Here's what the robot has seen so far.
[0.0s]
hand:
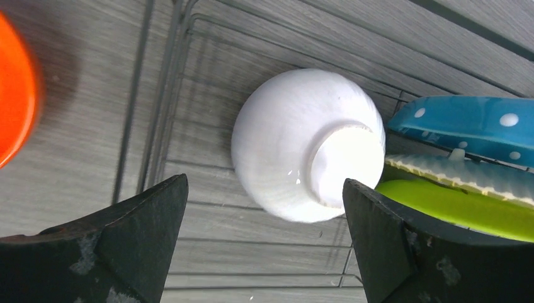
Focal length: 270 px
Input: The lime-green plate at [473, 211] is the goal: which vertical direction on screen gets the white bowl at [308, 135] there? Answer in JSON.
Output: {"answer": "down"}
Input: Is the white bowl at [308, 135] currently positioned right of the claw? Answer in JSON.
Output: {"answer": true}
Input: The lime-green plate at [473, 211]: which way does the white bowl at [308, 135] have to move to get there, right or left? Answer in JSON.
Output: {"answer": "right"}
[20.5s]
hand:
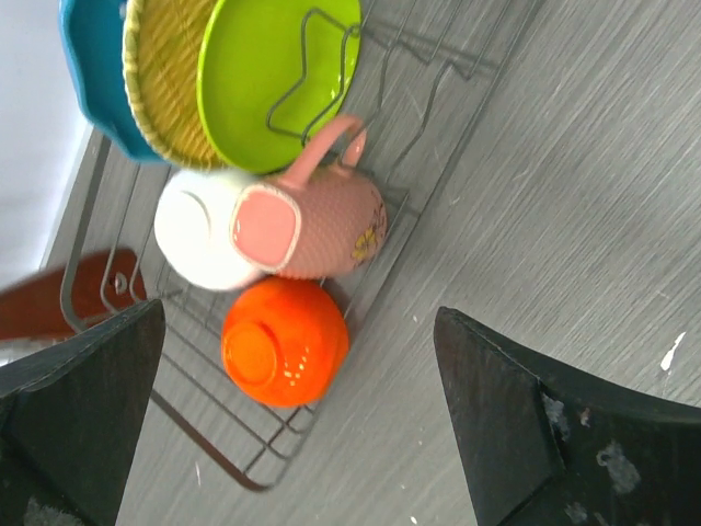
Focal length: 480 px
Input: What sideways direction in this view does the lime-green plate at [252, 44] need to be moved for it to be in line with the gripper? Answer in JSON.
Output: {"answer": "right"}
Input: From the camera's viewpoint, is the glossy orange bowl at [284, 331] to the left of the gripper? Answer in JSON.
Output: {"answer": true}
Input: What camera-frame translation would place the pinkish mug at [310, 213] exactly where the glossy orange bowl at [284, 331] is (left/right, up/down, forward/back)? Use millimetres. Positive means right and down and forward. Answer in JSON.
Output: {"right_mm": -19, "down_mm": 79, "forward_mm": 71}
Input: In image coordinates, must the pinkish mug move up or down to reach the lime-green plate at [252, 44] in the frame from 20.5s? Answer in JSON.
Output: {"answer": "up"}
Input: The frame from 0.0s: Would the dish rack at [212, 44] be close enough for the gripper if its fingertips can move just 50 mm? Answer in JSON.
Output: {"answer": false}
